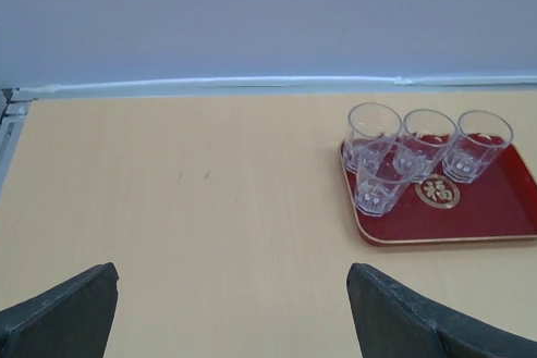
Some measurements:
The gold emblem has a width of 5 centimetres.
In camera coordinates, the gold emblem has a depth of 53 centimetres.
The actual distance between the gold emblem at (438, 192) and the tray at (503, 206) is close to 8 centimetres.
